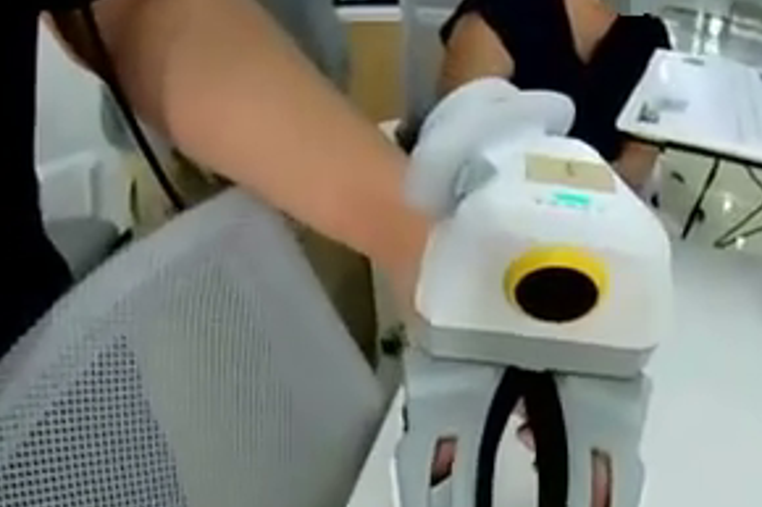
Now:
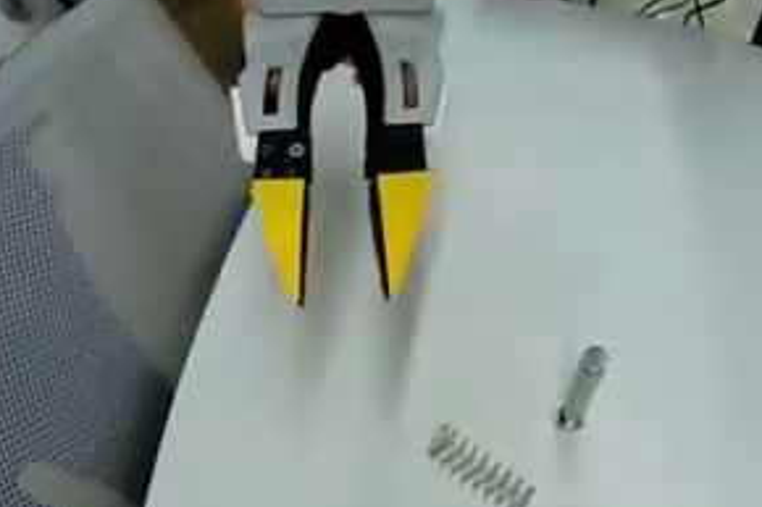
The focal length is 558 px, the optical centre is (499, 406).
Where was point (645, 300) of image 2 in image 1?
out of view
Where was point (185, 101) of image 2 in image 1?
[304, 326]
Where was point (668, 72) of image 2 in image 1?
out of view
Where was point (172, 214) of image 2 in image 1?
[282, 451]
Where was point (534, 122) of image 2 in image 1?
[653, 385]
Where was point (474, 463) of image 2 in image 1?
out of view
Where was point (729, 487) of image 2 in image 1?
out of view
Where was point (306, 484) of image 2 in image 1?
out of view
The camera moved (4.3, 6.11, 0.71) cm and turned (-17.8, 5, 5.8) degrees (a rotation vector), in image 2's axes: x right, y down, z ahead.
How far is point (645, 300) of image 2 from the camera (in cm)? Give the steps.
Match in image 1: out of view, so can't triangulate
Depth by eye ≈ 30.0 cm
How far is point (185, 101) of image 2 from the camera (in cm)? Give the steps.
Match in image 1: (304, 326)
Lens distortion: too large to triangulate
Depth by eye ≈ 26.0 cm
